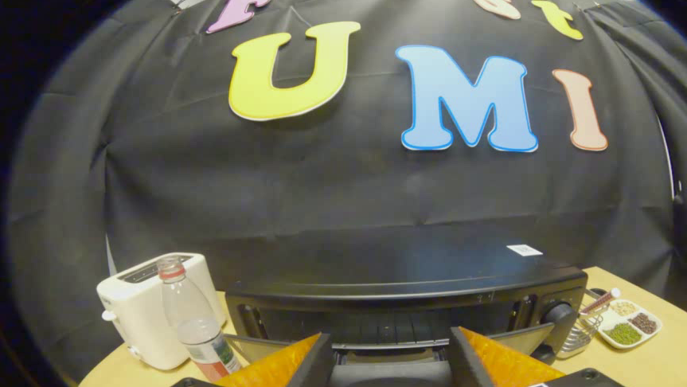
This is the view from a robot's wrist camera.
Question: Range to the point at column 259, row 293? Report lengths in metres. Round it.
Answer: 0.20 m

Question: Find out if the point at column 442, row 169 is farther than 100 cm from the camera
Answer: no

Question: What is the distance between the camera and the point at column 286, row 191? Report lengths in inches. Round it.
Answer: 22 in

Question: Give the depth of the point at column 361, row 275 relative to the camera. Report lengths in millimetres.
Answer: 230 mm

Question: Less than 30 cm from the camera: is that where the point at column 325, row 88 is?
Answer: no

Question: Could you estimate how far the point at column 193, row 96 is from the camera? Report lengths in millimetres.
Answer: 593 mm

